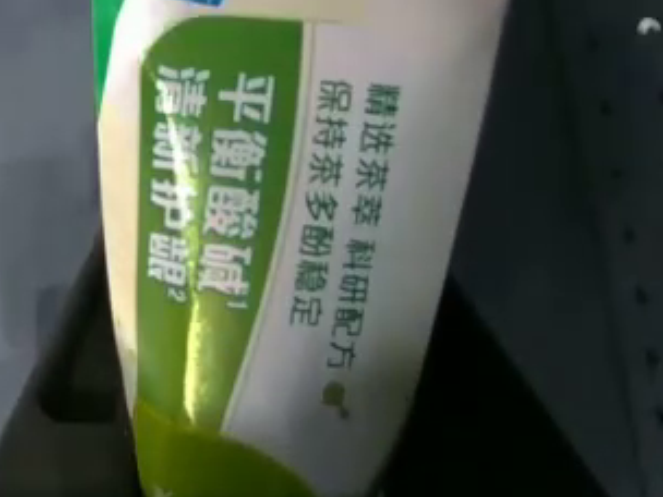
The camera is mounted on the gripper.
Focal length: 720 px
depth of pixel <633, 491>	319 mm
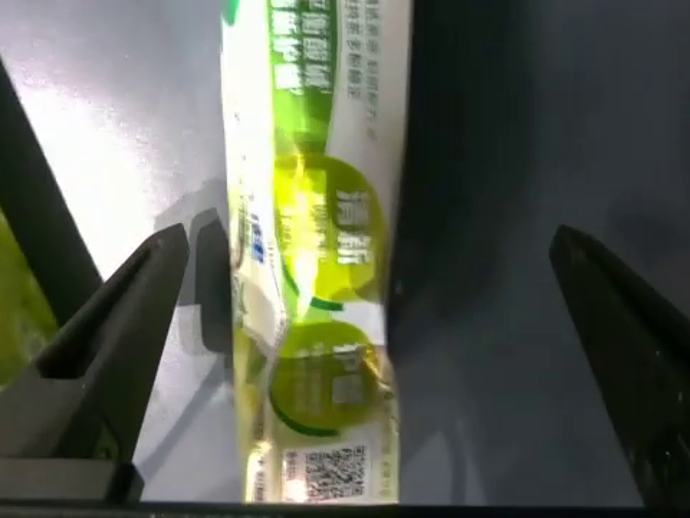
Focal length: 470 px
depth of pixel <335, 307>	108 mm
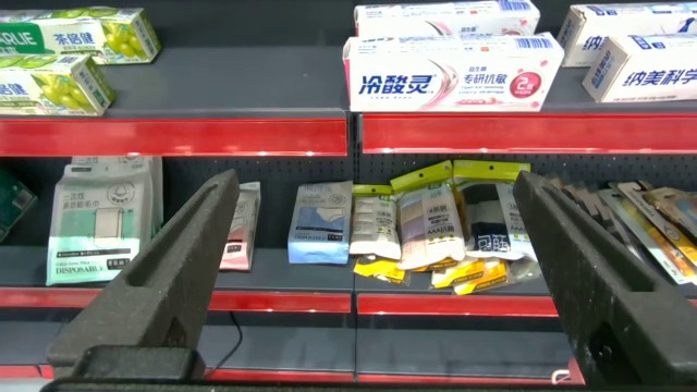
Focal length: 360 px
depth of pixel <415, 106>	342 mm
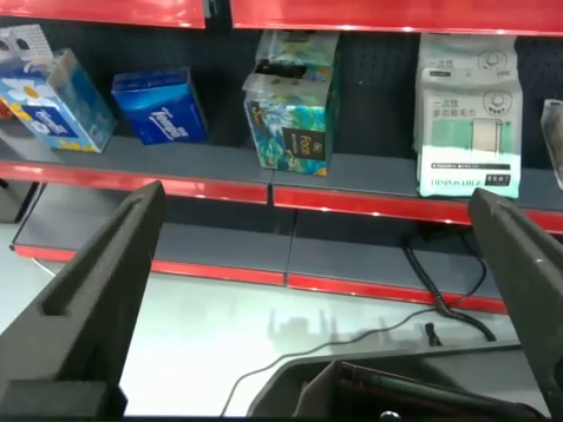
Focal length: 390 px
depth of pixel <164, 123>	787 mm
